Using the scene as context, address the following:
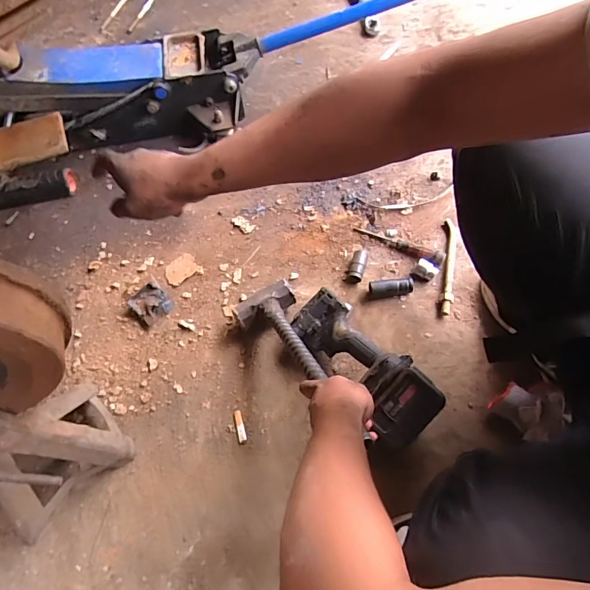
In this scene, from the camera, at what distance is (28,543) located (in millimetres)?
617

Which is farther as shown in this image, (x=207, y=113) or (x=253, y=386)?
(x=207, y=113)

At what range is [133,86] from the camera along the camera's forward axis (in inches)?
36.33

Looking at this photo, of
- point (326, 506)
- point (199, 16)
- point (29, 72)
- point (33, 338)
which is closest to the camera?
point (326, 506)

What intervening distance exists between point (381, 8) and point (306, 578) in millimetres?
1047

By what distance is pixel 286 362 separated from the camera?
2.430 ft

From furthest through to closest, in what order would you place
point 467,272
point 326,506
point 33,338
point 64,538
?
1. point 467,272
2. point 64,538
3. point 33,338
4. point 326,506

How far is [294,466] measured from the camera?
2.160 feet

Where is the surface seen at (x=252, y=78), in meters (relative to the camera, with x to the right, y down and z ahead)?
(-0.110, -0.562, 1.082)

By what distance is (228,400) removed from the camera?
28.18 inches

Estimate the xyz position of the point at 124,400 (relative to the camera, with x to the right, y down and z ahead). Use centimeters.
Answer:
(-29.3, 18.1, 71.9)

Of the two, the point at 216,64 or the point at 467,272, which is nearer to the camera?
the point at 467,272

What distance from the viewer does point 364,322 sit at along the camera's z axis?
0.767m

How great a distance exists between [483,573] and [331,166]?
0.332 m

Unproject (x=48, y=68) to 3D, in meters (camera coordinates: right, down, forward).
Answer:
(-0.531, -0.487, 0.899)

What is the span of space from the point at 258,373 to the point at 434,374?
30.4 centimetres

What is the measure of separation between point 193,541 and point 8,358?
375 mm

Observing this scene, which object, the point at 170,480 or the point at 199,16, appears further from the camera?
the point at 199,16

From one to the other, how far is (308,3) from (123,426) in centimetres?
124.7

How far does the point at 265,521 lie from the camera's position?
614 millimetres

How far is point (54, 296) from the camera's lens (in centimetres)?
46.5

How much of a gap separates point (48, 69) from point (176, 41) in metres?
0.284

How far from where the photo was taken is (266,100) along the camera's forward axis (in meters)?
1.070
